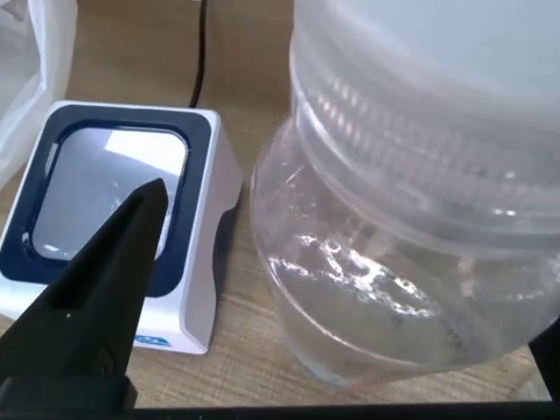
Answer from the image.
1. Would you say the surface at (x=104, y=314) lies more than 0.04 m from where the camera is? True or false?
True
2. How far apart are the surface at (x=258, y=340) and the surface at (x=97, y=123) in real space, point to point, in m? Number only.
0.142
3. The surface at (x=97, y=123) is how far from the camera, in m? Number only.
0.197
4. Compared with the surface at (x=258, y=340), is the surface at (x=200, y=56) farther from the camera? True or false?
True
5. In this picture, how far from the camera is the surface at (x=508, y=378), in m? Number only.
0.193
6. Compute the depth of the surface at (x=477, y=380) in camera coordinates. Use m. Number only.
0.193
